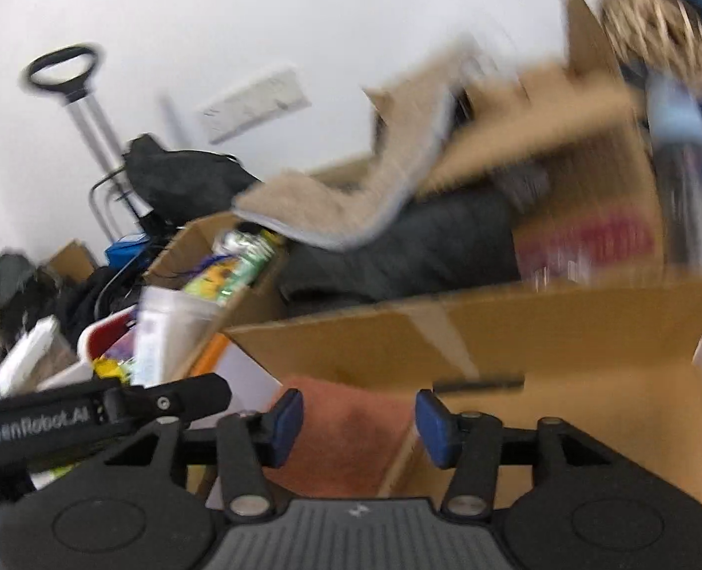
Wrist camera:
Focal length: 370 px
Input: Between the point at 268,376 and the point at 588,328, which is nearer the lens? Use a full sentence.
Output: Comparing the point at 588,328 with the point at 268,376, the nearer to the camera is the point at 588,328.
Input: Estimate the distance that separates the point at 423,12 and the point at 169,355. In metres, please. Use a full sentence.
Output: In the real scene, the point at 423,12 and the point at 169,355 are separated by 0.641m, point to point.
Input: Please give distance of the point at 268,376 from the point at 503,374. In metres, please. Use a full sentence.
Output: The real-world distance between the point at 268,376 and the point at 503,374 is approximately 0.153m.
